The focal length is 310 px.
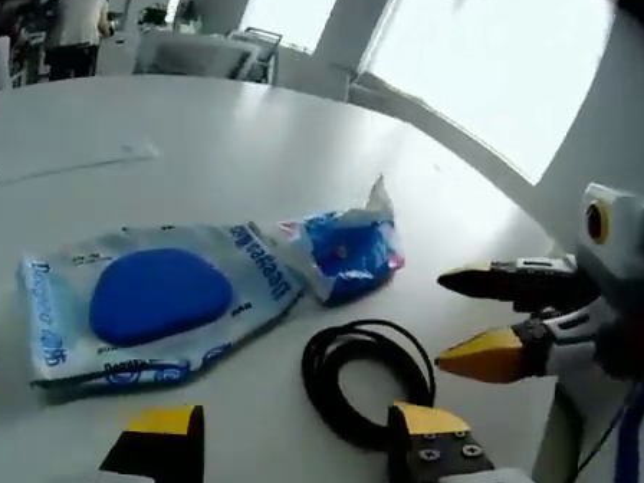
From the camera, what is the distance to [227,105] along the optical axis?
0.569 meters

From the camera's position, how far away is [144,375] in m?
0.158

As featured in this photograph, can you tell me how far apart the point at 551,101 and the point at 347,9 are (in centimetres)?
191.9

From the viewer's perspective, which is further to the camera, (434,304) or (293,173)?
(293,173)

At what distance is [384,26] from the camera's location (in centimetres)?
209.9

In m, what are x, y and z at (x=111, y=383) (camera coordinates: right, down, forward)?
(-0.134, 0.088, 0.144)

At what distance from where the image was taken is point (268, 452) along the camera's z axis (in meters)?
0.154

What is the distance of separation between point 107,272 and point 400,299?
0.883ft

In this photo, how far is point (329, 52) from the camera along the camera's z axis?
249.4 cm

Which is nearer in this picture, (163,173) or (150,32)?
(163,173)

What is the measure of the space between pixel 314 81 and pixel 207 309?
1.445 meters

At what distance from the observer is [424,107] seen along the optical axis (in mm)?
2007

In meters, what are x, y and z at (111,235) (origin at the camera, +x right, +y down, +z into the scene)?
(-0.177, -0.009, 0.213)

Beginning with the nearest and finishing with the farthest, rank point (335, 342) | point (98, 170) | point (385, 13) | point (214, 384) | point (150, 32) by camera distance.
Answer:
point (214, 384) < point (335, 342) < point (98, 170) < point (150, 32) < point (385, 13)

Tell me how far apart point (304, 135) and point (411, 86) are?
6.577ft

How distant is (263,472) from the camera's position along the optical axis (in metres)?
0.143

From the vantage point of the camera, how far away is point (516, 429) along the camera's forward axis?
22.8 centimetres

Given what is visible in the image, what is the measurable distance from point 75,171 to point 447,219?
0.573 m

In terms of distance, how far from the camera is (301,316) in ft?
0.799

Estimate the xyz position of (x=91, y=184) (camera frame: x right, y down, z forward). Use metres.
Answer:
(-0.264, -0.071, 0.273)

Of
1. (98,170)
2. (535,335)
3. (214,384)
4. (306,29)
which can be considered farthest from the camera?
(306,29)

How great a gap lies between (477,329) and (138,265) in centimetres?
34.5

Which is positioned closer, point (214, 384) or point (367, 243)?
point (214, 384)
